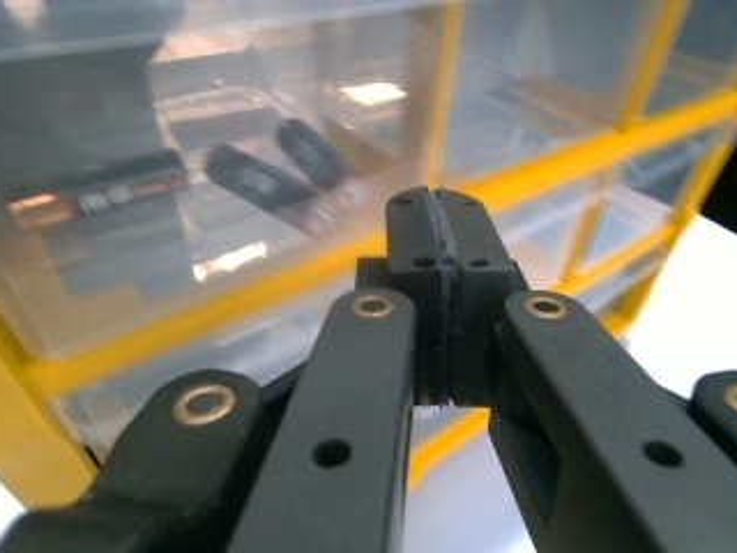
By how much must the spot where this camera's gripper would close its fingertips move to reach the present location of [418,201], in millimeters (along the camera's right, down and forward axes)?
(1, -15, 21)

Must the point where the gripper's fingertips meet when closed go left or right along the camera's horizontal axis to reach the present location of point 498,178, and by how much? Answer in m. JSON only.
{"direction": "right", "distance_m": 0.040}

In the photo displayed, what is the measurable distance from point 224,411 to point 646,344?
0.438 m

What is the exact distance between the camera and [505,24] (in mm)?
153

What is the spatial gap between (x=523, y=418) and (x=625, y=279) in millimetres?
293

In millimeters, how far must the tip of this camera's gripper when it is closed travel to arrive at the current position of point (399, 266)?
14

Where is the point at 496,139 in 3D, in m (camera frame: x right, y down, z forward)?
(0.047, -0.051, 0.182)

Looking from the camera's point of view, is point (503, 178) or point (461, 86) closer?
point (461, 86)

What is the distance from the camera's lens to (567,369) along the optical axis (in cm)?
6.6

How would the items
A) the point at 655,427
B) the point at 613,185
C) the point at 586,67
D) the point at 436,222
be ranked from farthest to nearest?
the point at 613,185 → the point at 586,67 → the point at 436,222 → the point at 655,427

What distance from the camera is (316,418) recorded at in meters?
0.061

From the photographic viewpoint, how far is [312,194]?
15.3 centimetres

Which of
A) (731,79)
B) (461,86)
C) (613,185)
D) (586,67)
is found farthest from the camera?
(731,79)

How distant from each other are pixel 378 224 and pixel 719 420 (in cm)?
12.7

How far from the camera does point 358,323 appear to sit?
0.259 ft

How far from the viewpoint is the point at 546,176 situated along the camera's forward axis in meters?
0.204

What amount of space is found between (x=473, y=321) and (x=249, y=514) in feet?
0.185

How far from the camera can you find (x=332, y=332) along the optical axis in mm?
77

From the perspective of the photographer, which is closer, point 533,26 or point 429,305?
point 429,305

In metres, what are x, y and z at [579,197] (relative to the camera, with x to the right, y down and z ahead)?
(0.096, -0.036, 0.222)

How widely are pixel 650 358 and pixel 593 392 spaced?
1.327 ft

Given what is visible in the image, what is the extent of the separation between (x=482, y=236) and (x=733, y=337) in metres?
0.447

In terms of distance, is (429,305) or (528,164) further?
(528,164)

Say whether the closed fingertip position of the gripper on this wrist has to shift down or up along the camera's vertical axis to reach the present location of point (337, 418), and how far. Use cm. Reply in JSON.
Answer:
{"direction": "down", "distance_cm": 2.2}

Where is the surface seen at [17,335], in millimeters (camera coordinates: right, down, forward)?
(-89, 15, 131)

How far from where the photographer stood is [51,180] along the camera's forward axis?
0.384 feet

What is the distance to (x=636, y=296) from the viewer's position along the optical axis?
0.390 meters
